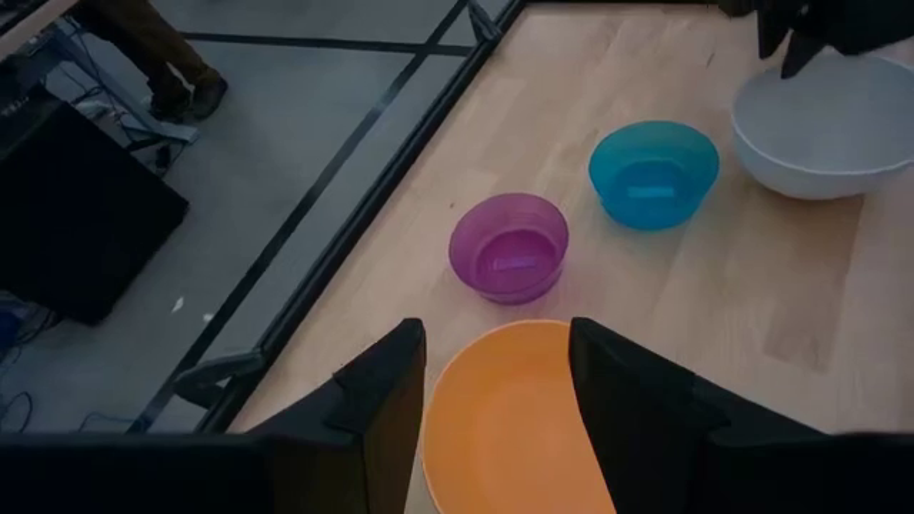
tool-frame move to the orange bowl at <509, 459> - right 2.7cm, then down 21.1cm, then forward 18.7cm
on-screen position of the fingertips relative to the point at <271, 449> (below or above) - above
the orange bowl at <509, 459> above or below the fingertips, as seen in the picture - below
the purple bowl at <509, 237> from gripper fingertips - 40.1cm
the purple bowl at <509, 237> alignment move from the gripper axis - right 4.1cm, then down 9.3cm
